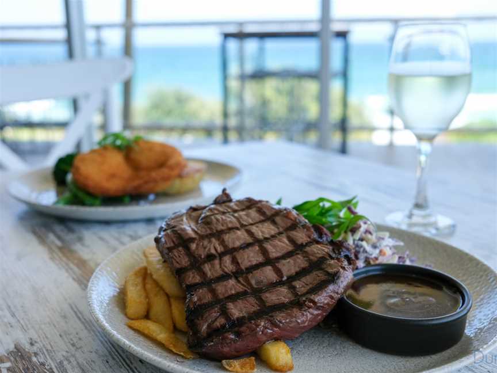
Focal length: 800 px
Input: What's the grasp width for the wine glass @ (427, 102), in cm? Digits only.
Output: 6.7
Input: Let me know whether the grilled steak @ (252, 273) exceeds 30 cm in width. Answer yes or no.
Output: No
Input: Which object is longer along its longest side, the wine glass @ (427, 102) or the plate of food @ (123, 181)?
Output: plate of food
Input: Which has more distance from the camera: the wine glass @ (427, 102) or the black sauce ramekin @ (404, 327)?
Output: wine glass
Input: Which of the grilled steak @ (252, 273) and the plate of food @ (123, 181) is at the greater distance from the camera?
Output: plate of food
